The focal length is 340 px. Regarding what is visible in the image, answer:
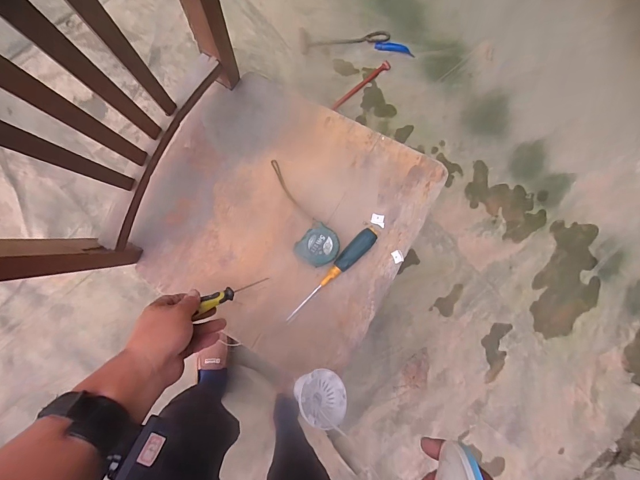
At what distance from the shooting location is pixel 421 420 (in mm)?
1117

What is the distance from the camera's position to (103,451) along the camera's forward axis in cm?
29.7

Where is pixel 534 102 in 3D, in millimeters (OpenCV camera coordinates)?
(718, -461, 1139)

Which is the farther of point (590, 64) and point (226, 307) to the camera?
point (590, 64)

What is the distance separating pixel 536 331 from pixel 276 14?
4.382ft

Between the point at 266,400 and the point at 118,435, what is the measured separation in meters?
0.81

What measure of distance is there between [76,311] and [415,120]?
1157 mm

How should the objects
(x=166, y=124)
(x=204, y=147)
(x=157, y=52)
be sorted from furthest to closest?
(x=157, y=52), (x=204, y=147), (x=166, y=124)

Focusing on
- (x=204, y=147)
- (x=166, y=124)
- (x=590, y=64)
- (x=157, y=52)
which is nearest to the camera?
(x=166, y=124)

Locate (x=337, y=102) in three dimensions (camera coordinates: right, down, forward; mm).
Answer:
(54, -427, 1055)

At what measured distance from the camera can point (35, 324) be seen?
3.118 ft

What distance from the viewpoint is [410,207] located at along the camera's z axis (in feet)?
2.03

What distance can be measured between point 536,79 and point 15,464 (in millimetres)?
1458

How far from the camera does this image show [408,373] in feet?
3.62

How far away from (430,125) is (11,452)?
3.842ft

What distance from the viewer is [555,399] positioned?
1177 millimetres

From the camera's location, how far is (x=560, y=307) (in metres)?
1.19

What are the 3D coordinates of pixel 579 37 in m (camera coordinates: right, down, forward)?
(0.832, -0.648, 1.091)

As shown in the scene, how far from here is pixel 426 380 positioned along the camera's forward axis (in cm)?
112.2

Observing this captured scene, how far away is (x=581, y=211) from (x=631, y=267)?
10.69 inches

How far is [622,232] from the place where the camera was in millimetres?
1203

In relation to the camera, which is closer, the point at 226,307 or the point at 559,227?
the point at 226,307
